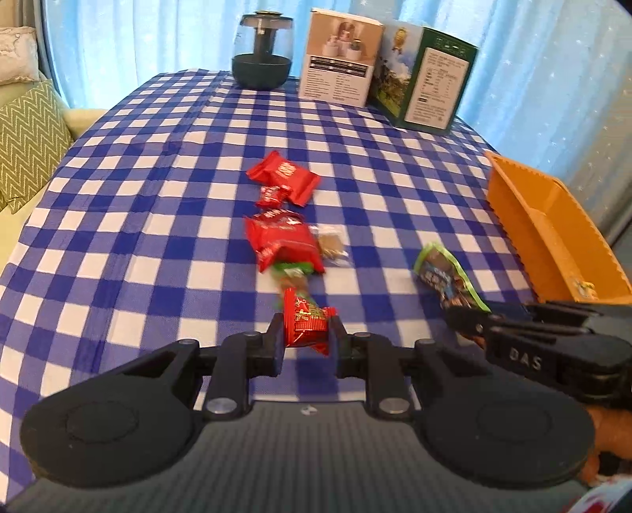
Quick one: depth of the green box at <429, 79>? Answer in centimetres. A rough figure will do. Digits only.
42

Quick one: depth of the white box at <340, 59>? Answer in centimetres. A rough figure will do. Digits only.
47

Quick one: depth of point <140, 241>? Answer in centimetres. A rough figure will do. Digits only.
24

Quick one: depth of the small red candy packet at <306, 322>? Answer in centimetres. A rough figure will do. Digits only.
14

Quick one: depth of the blue checked tablecloth at <158, 190>? Answer in centimetres. A rough figure will do. Digits only.
29

Quick one: depth of point <340, 19>? Answer in centimetres. A rough figure will do. Digits only.
41

